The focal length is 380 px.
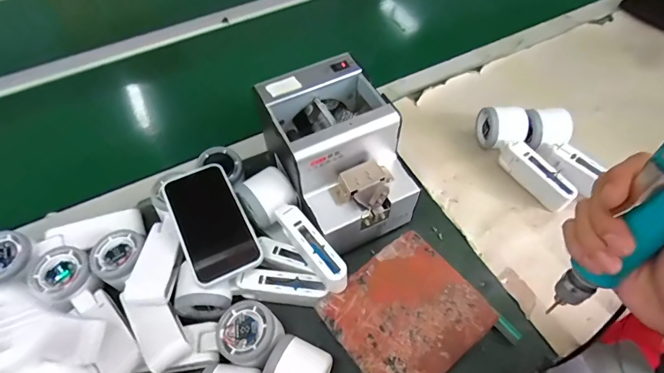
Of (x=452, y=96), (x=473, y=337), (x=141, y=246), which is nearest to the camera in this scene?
(x=473, y=337)

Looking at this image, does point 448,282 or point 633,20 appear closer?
point 448,282

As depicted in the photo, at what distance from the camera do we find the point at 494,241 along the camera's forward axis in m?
0.478

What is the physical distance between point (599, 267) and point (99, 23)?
1.057m

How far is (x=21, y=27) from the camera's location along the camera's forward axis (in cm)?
84.5

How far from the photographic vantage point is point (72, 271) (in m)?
0.416

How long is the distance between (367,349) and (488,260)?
0.193m

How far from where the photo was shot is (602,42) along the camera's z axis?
69.5 centimetres

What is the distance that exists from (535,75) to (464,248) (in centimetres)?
37.4

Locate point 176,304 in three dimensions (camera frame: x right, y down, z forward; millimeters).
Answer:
(-163, 123, 401)

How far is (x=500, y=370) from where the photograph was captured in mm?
402

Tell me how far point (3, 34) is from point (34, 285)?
2.426 ft

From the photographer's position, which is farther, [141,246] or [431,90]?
[431,90]

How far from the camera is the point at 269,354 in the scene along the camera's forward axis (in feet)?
1.258

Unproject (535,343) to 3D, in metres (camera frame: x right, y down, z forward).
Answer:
(0.218, 0.168, 0.410)

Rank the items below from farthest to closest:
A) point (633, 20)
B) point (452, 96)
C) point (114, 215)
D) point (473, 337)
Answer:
point (633, 20), point (452, 96), point (114, 215), point (473, 337)

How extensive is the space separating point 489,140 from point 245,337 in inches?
16.19

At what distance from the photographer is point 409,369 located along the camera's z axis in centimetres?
36.6

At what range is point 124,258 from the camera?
1.393 feet

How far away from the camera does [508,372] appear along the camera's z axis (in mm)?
401

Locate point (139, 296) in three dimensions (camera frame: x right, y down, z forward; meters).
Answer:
(-0.192, 0.110, 0.383)

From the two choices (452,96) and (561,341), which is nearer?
(561,341)

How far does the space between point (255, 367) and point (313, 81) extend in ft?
1.014
